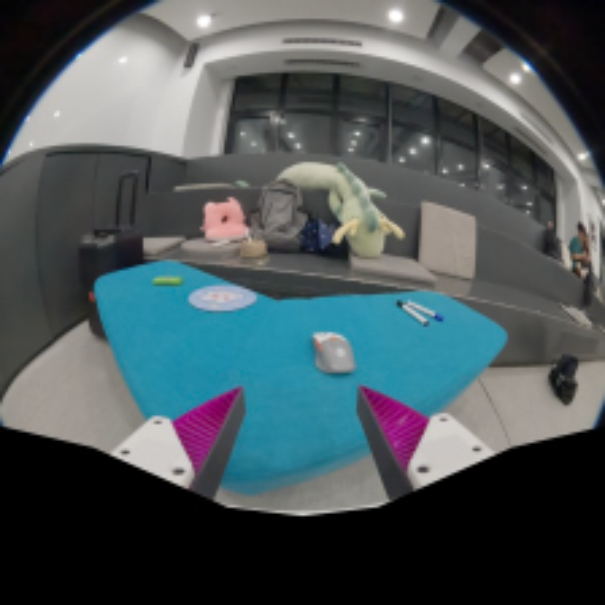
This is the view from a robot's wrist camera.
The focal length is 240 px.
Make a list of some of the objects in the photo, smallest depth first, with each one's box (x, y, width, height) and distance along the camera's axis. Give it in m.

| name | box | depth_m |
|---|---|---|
| gray computer mouse | [313, 332, 44, 41] | 0.399 |
| green dragon plush toy | [278, 162, 127, 97] | 1.152 |
| beige cushion | [348, 254, 90, 32] | 1.171 |
| beige hat | [240, 240, 27, 19] | 1.178 |
| beige cushion | [143, 238, 43, 19] | 1.186 |
| beige cushion | [181, 238, 59, 21] | 1.231 |
| gray backpack | [251, 181, 57, 70] | 1.330 |
| beige cushion | [419, 203, 56, 75] | 1.330 |
| dark blue bag | [300, 216, 48, 41] | 1.348 |
| pink plush toy | [200, 197, 48, 43] | 1.475 |

